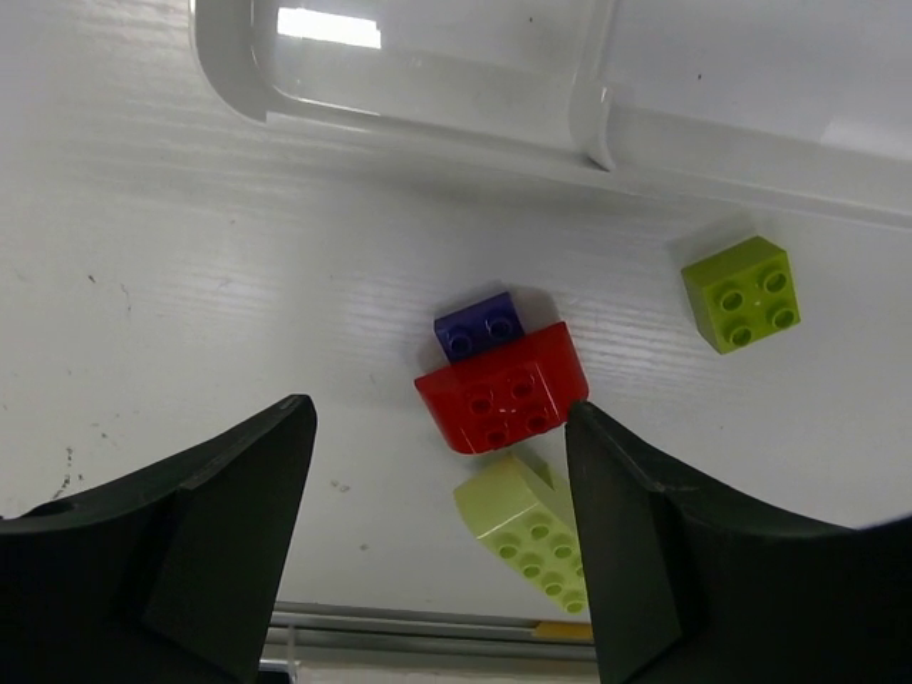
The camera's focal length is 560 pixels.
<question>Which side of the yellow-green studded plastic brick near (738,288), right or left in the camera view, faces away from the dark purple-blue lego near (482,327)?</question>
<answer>Right</answer>
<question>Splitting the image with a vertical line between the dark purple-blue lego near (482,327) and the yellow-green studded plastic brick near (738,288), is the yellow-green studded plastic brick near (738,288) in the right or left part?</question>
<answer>Right</answer>
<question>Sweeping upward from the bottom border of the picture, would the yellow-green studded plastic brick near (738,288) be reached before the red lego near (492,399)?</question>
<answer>No</answer>
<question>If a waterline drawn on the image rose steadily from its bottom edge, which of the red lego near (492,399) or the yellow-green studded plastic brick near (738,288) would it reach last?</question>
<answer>The yellow-green studded plastic brick</answer>
